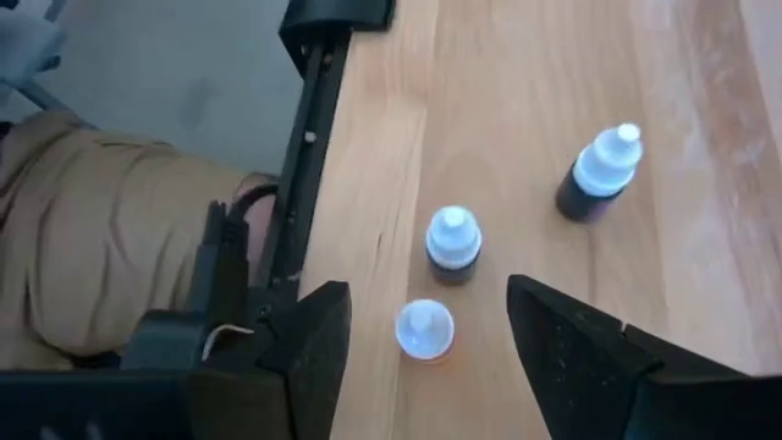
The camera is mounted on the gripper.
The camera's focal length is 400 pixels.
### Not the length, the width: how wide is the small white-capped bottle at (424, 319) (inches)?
Maybe 0.7 inches.

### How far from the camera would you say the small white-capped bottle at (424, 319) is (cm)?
11.0 centimeters from the camera.

